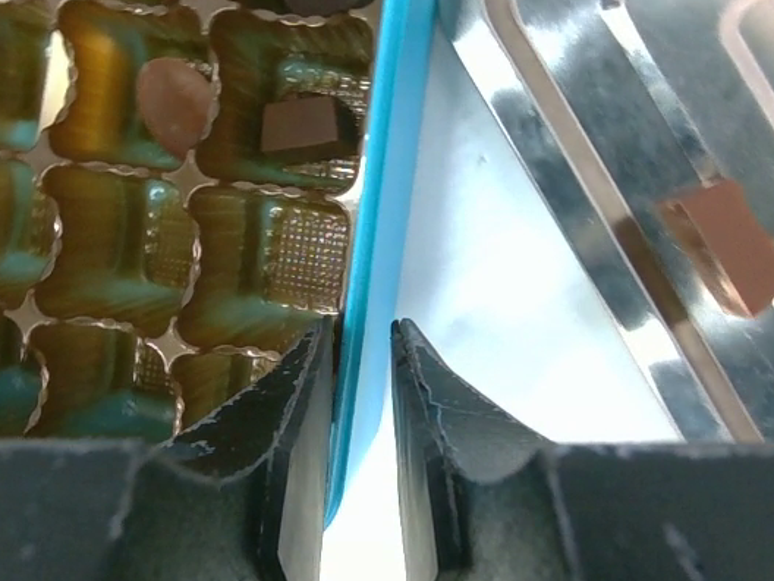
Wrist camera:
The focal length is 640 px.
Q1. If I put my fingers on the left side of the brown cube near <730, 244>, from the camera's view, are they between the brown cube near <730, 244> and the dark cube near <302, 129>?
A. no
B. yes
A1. B

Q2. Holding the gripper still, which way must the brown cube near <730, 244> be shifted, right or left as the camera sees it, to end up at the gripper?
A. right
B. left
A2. B

